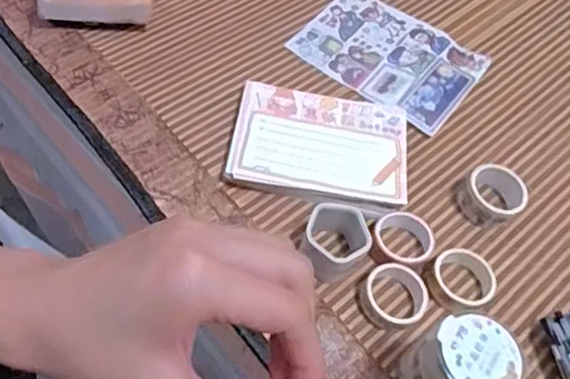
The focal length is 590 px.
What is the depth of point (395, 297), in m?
0.349
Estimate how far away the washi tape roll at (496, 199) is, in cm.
39.8
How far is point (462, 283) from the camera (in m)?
0.355
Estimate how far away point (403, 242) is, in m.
0.369
